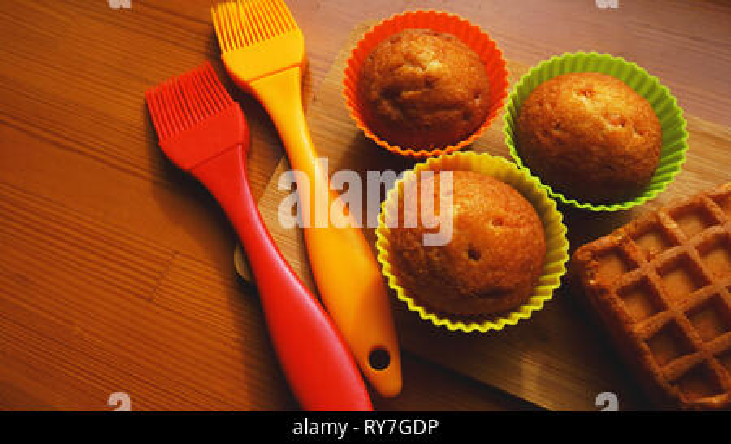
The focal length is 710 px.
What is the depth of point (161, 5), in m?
0.344
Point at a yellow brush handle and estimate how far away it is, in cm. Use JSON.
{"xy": [337, 246], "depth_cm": 28.2}
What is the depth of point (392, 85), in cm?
27.8
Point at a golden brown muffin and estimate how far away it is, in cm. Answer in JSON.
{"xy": [473, 251], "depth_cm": 25.0}
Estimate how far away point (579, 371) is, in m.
0.274
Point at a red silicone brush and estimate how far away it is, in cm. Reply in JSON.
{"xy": [281, 291], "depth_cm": 27.6}
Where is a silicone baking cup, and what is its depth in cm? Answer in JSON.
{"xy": [528, 194], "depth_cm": 27.8}
